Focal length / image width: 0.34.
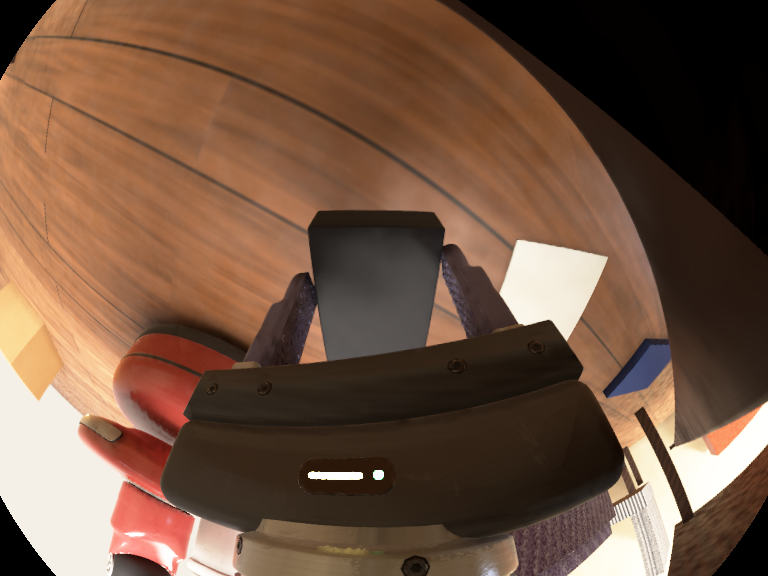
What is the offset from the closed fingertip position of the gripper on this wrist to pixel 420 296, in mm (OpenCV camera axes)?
(26, 14, -2)

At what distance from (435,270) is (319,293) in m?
0.066

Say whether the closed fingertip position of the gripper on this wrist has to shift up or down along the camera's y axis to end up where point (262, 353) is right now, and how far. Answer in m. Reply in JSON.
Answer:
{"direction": "down", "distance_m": 0.035}

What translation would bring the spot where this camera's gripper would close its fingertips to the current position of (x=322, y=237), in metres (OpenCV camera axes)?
(-0.026, -0.017, -0.025)

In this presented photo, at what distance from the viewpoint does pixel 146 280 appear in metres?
0.338

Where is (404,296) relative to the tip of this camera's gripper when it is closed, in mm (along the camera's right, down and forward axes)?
(16, 14, -2)

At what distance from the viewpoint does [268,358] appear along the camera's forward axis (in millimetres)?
92

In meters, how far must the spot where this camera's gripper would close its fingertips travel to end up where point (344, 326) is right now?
0.039

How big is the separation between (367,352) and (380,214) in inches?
3.63

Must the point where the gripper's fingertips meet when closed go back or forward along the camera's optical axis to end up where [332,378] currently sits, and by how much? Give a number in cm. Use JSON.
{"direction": "back", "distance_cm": 9.0}

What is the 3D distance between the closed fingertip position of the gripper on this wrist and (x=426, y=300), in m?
0.034

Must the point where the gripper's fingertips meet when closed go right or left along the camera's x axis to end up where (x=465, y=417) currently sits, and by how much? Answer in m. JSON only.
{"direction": "right", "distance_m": 0.021}

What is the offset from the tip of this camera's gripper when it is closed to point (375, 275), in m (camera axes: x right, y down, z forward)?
(0.000, 0.002, -0.011)

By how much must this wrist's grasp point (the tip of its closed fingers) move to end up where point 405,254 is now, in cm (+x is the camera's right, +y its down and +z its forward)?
(1.6, -0.9, -1.7)

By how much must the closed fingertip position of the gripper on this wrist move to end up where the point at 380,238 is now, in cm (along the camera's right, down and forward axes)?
(0.3, -1.6, -2.3)

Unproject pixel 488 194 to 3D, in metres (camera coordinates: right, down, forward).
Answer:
(0.126, -0.113, 0.286)

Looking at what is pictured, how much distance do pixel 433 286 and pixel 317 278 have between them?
6.5cm

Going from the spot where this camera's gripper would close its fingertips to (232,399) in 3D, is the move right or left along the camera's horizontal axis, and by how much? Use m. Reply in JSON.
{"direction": "left", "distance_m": 0.038}

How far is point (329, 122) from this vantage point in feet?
0.790

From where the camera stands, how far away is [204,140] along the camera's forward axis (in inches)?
9.26
